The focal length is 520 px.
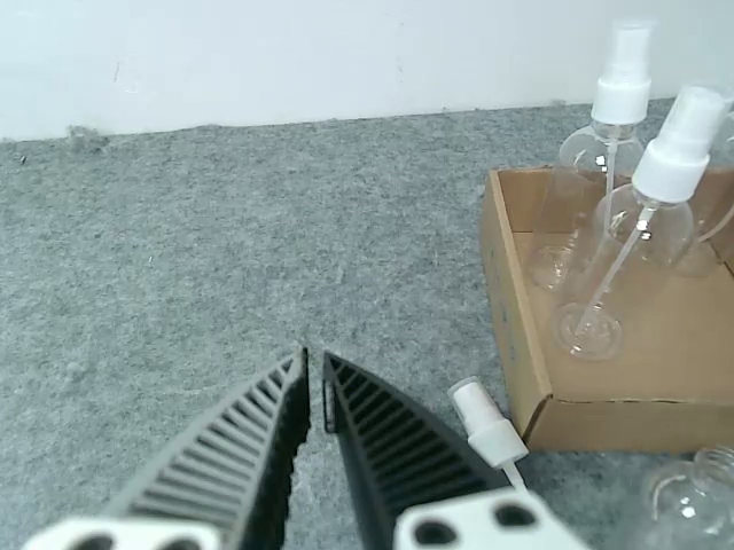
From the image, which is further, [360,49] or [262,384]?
[360,49]

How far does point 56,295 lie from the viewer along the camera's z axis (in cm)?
41.5

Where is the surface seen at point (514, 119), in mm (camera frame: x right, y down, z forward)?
(157, -170, 551)

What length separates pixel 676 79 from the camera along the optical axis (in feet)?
1.865

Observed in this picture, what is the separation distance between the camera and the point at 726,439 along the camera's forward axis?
10.89 inches

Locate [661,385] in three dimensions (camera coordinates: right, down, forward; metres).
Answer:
(0.192, 0.069, 0.338)

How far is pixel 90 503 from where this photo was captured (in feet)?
1.017

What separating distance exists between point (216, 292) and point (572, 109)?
0.420 m

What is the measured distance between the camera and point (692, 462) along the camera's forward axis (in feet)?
0.925

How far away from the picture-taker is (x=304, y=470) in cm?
30.3

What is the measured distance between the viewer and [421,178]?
49.5cm

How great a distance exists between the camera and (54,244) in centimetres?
45.2

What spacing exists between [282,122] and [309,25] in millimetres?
110

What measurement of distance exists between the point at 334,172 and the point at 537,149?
204 mm

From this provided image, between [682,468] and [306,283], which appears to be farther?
[306,283]

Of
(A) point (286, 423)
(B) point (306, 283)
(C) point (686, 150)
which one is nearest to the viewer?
(A) point (286, 423)

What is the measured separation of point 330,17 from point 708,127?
0.386 meters

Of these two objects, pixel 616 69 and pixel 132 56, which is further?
pixel 132 56

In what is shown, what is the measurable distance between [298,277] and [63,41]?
35.7 cm

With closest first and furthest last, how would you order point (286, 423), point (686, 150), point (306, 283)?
point (286, 423)
point (686, 150)
point (306, 283)

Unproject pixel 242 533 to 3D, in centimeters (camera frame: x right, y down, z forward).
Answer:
(-1.8, 3.7, 7.6)

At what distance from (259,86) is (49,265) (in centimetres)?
27.8

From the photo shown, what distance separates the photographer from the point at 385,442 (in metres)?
0.097
